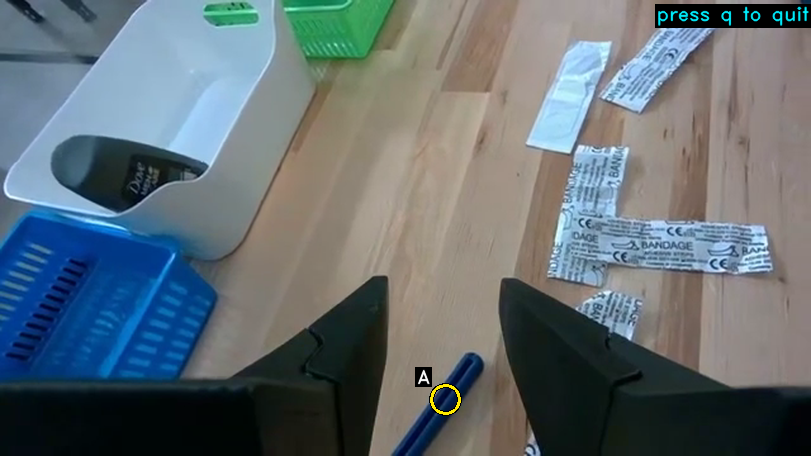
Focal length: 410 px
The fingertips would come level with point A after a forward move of 6 cm.
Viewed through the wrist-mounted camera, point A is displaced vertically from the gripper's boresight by 9 cm down.
